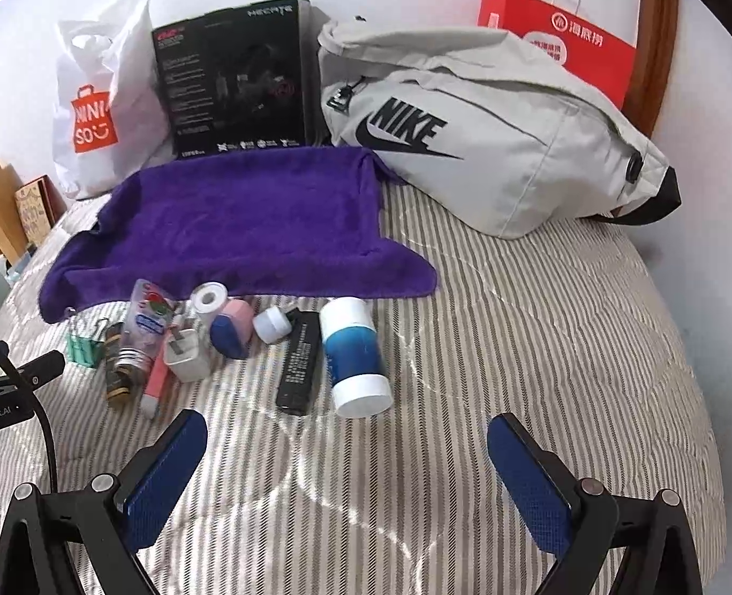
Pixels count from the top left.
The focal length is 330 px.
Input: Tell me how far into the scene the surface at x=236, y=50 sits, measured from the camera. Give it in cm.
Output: Looks like 31.4 cm.
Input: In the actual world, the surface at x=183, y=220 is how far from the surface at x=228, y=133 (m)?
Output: Straight line: 0.172 m.
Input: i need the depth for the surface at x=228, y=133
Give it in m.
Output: 0.408 m, roughly.
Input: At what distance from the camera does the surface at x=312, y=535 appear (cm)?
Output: I'd estimate 15.1 cm.
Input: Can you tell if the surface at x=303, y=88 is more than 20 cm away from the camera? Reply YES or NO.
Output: YES
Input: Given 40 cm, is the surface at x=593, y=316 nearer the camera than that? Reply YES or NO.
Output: YES
